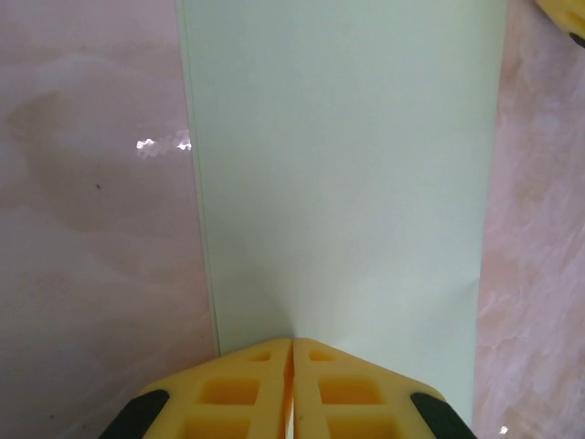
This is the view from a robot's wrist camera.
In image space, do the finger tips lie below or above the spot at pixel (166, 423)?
In the photo, the finger tips are above the spot at pixel (166, 423).
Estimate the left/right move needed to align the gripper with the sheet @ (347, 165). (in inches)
About 0.6 in right.
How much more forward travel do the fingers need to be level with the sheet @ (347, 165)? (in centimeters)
1.6 cm along the approach axis.
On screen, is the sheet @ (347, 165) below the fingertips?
No.
